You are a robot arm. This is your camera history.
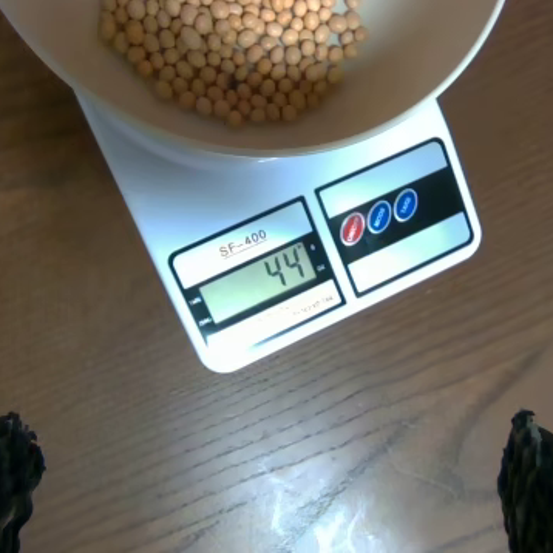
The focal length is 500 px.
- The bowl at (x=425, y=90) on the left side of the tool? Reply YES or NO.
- NO.
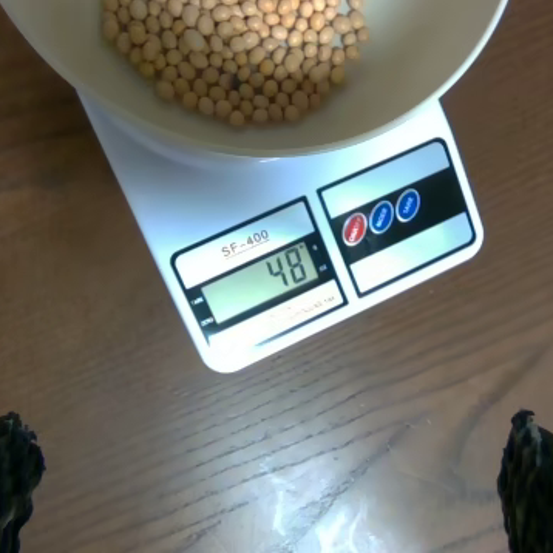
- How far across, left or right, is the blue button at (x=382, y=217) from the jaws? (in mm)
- Best guess: 52 millimeters right.
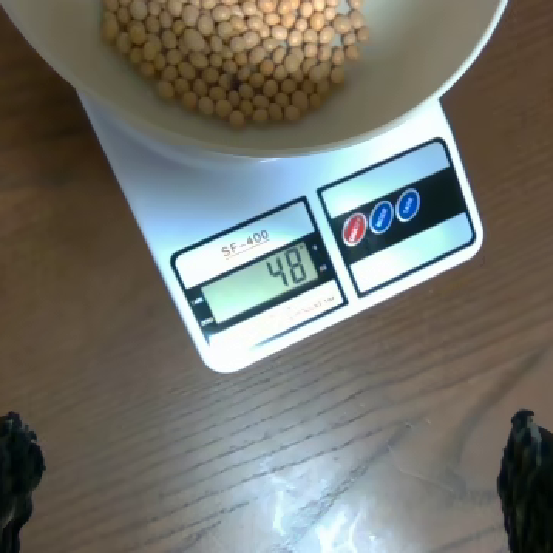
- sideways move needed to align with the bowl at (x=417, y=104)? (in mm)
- I'd say 44 millimeters right.
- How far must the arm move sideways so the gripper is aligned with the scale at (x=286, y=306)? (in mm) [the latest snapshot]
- Looks like 6 millimeters right.
